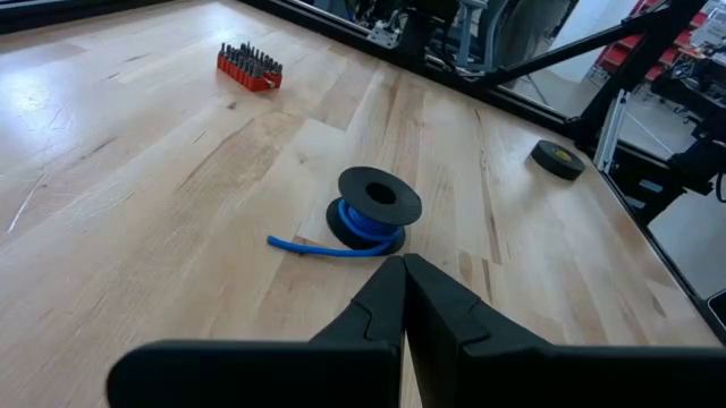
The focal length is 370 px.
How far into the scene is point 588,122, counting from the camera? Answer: Around 679 millimeters.
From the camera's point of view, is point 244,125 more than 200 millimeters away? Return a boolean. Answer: True
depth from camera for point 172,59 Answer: Around 404 millimeters.
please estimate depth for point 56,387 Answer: Around 153 millimeters.
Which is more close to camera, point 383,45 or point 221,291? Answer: Point 221,291.
